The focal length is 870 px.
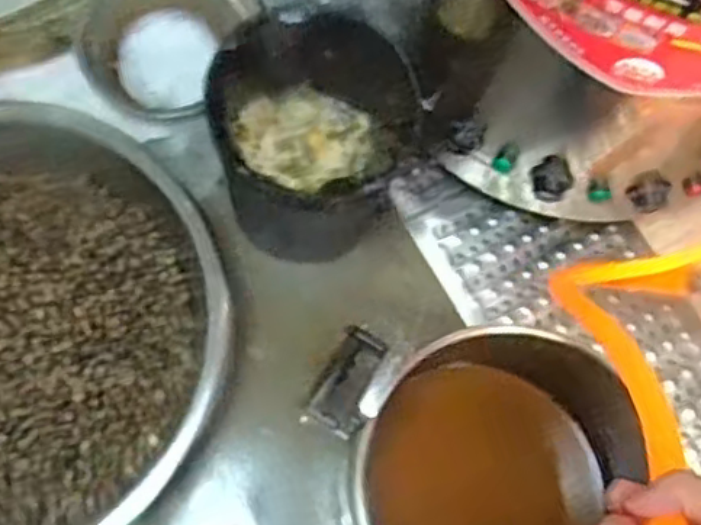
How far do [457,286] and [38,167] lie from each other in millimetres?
624

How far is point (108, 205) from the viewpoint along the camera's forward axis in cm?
111.4

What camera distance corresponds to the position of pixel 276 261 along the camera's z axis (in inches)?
45.50

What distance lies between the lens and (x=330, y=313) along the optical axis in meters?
1.157

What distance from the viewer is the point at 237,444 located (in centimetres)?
115.2

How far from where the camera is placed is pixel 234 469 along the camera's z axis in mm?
1148

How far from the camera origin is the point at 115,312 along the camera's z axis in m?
1.059

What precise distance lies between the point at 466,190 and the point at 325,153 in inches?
9.77

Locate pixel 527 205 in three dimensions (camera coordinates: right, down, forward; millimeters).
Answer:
(248, -80, 1250)

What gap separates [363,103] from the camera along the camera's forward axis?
1.116 meters

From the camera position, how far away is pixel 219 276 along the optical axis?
1013 millimetres

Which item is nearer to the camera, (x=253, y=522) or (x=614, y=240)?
(x=253, y=522)

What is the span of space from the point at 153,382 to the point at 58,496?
0.180m

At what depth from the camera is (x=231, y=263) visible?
47.15 inches

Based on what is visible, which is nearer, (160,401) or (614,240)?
(160,401)

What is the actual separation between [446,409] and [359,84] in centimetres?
44.5

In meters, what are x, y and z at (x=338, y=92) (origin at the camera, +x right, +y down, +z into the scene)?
(-0.016, -0.213, 1.104)

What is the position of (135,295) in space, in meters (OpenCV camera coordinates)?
(-0.273, 0.042, 1.090)

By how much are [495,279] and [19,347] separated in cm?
64.7

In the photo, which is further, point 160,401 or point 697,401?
point 697,401

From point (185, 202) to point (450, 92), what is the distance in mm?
360
